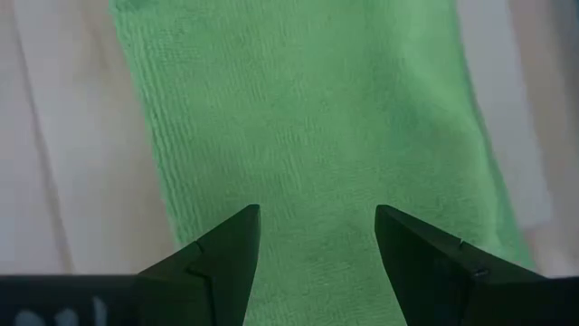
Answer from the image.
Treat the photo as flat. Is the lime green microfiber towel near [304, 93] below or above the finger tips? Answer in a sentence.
The lime green microfiber towel near [304, 93] appears above the finger tips in the photo.

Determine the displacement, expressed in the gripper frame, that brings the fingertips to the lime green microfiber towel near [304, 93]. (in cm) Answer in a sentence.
To touch the lime green microfiber towel, the robot must shift its gripper 0 centimetres left, 4 centimetres up and 3 centimetres forward.

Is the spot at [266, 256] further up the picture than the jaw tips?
No.

